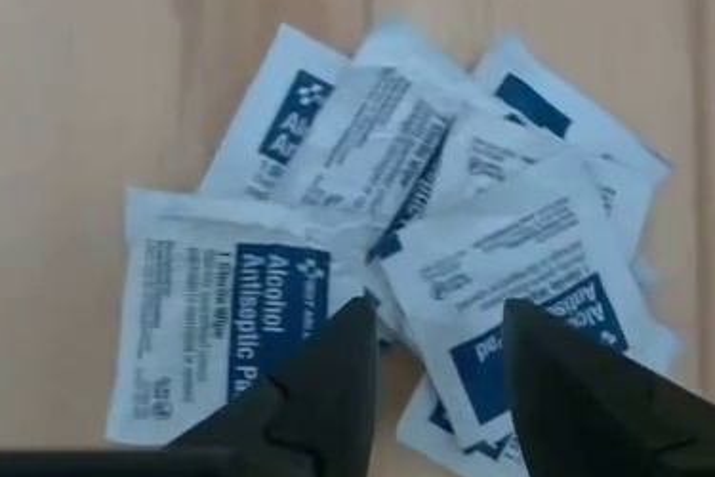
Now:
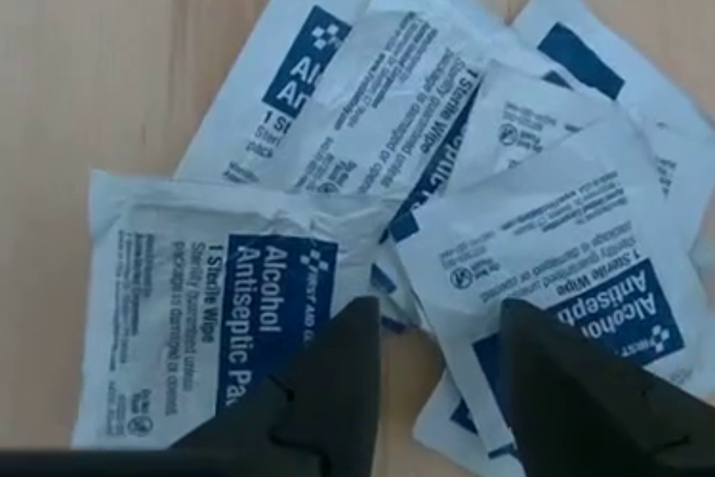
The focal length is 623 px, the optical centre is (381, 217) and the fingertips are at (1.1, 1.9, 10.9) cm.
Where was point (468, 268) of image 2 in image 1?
[445, 281]
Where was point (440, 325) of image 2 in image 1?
[421, 333]
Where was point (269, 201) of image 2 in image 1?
[271, 214]
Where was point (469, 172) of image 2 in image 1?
[444, 198]
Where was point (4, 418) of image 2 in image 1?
[42, 407]
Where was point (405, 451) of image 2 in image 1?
[390, 449]
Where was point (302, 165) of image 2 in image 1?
[297, 196]
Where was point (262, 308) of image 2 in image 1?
[266, 310]
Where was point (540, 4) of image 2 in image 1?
[496, 57]
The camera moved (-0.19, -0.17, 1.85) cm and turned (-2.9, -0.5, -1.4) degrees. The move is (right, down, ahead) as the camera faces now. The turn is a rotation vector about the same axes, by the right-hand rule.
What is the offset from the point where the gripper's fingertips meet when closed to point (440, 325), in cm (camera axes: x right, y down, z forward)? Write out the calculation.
Same point in image 1: (421, 333)
Lens distortion: small
With the camera's turn undone = (421, 333) rotated by (2.9, 0.5, 1.4) degrees = (424, 302)
Disparity in y = 302 - 325 = -23 px
Pixels from centre = 302 - 217 = 85 px
Depth = (focal length * move down - pixels from centre * move ahead) / disparity = (623 * (-0.17) - 85 * 1.85) / (-23) = (-105.91 - 157.25) / (-23) = -263.16 / (-23) = 11.4 cm
Right of the camera = (x - centre x) * depth / focal length = (440 - 381) * 11.4 / 623 = 1.1 cm
Down from the camera = (y - centre y) * depth / focal length = (325 - 217) * 11.4 / 623 = 2.0 cm
From the fingertips = (right, down, depth) - fingertips = (1.1, 2.0, 11.4) - (1.1, 1.9, 10.9) = (0.0, 0.1, 0.5) cm
Between the fingers? yes
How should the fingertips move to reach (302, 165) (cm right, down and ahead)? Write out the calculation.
Same point in image 1: (297, 196)
Lens distortion: small
With the camera's turn undone = (297, 196) rotated by (2.9, 0.5, 1.4) degrees = (303, 162)
Disparity in y = 162 - 165 = -3 px, too small to triangulate
Depth ~ 10.6 cm
Right of the camera = (x - centre x) * depth / focal length = (302 - 381) * 10.6 / 623 = -1.3 cm
Down from the camera = (y - centre y) * depth / focal length = (165 - 217) * 10.6 / 623 = -0.9 cm
From the fingertips = (right, down, depth) - fingertips = (-1.3, -0.9, 10.6) - (1.1, 1.9, 10.9) = (-2.4, -2.8, -0.3) cm
Between the fingers? no
